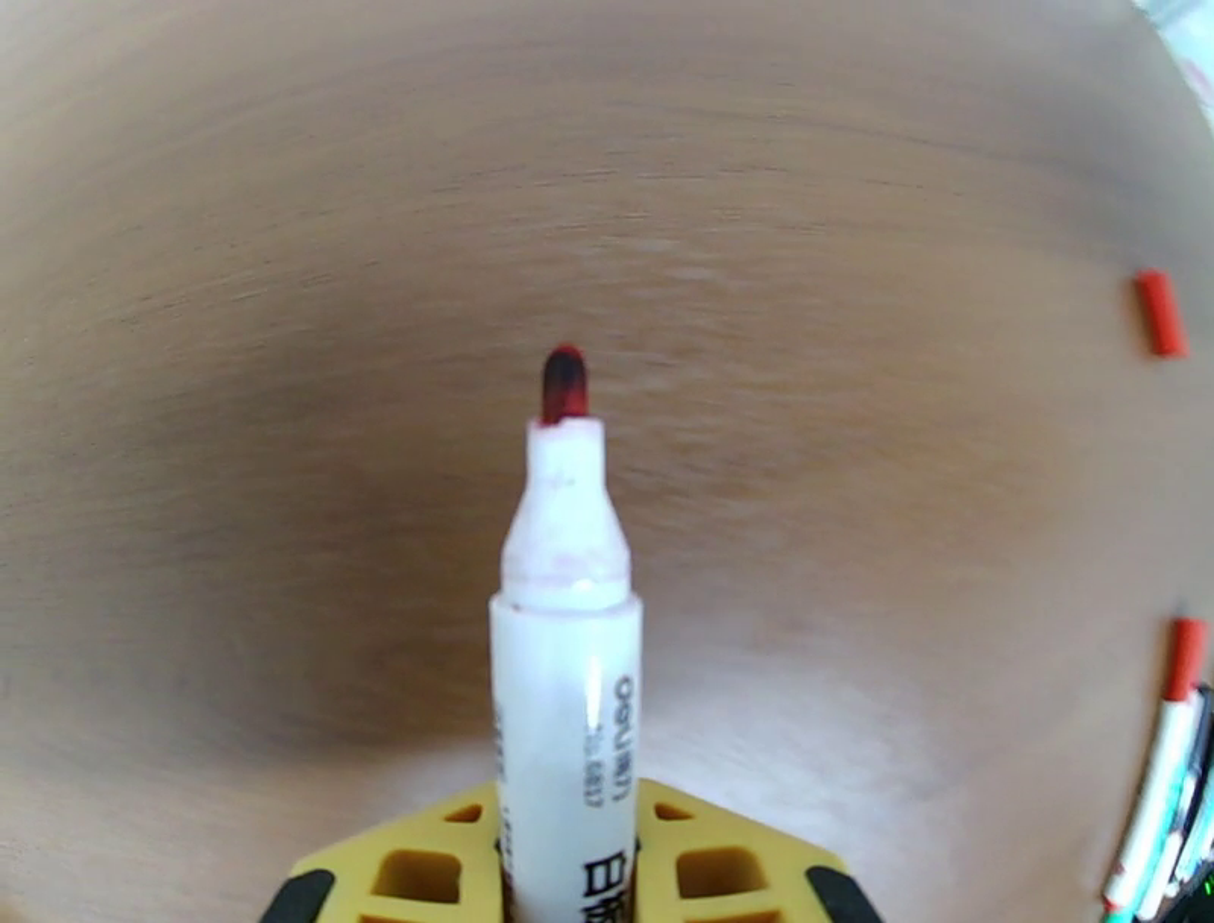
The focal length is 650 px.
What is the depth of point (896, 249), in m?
0.157
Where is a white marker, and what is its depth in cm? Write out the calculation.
Location: (566, 611)
Endpoints: (492, 634), (641, 634)
Size in pixels = 641 - 492 = 149 px
True size ≈ 1.3 cm
Distance = focal length × true size / size in pixels = 650 × 1.3 / 149 = 5.7 cm
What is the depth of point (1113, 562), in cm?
16.4
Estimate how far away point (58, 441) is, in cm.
12.4
